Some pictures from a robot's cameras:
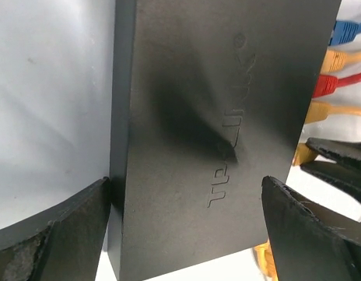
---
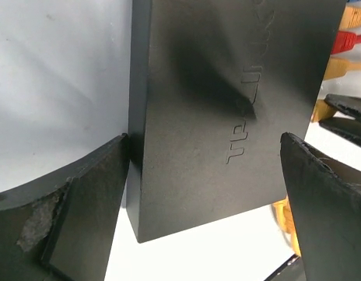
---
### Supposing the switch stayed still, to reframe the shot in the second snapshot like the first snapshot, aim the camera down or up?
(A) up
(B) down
A

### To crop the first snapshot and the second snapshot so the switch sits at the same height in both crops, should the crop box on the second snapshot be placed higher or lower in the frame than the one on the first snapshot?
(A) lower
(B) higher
B

